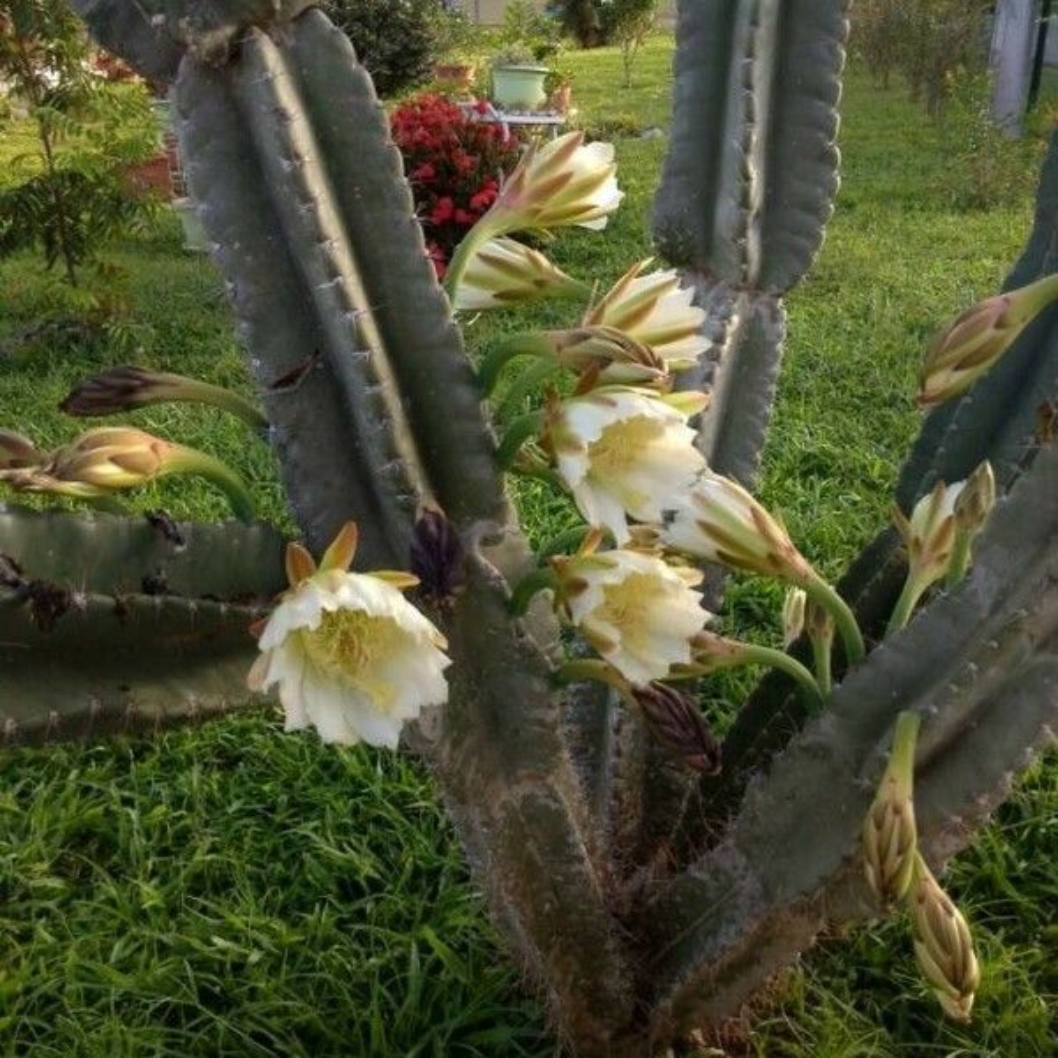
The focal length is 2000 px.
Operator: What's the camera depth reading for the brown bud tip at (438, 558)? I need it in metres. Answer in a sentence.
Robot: Measured from the camera, the brown bud tip at (438, 558) is 1.60 m away.
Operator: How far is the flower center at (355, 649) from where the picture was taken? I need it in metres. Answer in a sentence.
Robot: In camera coordinates, the flower center at (355, 649) has a depth of 1.53 m.
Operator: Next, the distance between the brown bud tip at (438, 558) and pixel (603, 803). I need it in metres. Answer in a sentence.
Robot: The vector from the brown bud tip at (438, 558) to pixel (603, 803) has a length of 0.61 m.
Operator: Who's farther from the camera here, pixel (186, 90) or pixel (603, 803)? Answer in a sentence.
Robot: Of pixel (186, 90) and pixel (603, 803), the more remote from the camera is pixel (603, 803).
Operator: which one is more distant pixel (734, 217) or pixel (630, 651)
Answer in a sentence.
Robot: Of pixel (734, 217) and pixel (630, 651), the camera is farther from pixel (734, 217).
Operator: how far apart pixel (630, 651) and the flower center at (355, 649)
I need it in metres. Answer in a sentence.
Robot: Measured in 3D, the distance from pixel (630, 651) to the flower center at (355, 649) is 0.23 m.
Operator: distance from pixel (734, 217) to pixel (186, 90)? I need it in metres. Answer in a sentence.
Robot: A string stretched from pixel (734, 217) to pixel (186, 90) would measure 0.69 m.
